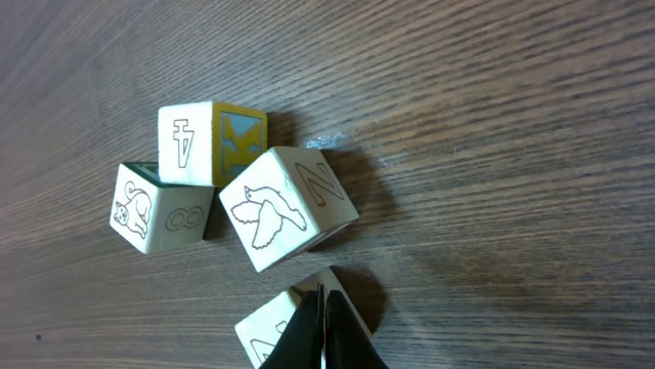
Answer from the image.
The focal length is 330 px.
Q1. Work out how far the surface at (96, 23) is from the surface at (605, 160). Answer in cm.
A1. The straight-line distance between the surface at (96, 23) and the surface at (605, 160) is 25.4 cm.

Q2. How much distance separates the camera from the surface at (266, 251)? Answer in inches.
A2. The estimated depth of the surface at (266, 251) from the camera is 4.1 in.

